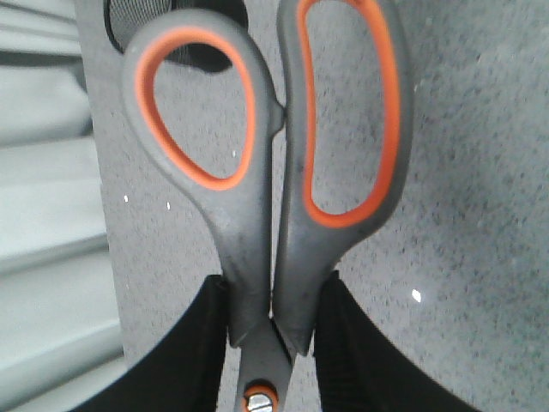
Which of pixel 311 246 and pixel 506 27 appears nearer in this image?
pixel 311 246

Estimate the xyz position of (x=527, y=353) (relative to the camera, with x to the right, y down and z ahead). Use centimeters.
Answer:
(16.5, 10.7, 27.8)

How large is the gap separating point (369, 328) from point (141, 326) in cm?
47.3

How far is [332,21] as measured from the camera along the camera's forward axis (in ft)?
1.147

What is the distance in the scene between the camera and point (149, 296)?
1.622ft

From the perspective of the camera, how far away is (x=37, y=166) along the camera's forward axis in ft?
1.587

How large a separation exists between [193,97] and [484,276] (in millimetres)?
315

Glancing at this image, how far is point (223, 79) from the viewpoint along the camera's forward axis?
41.7cm

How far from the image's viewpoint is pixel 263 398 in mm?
109

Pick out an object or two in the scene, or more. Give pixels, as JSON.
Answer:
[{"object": "scissors", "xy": [274, 172]}]

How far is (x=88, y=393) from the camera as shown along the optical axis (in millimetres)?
497

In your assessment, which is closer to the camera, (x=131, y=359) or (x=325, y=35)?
(x=325, y=35)

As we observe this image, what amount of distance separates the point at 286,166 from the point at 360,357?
0.047 metres

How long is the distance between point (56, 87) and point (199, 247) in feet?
0.983

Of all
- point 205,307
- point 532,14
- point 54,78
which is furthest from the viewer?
point 54,78

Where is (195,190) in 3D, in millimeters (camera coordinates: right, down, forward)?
(-18, 0, 98)

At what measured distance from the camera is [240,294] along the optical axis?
0.104 metres

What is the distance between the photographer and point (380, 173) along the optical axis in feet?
0.334
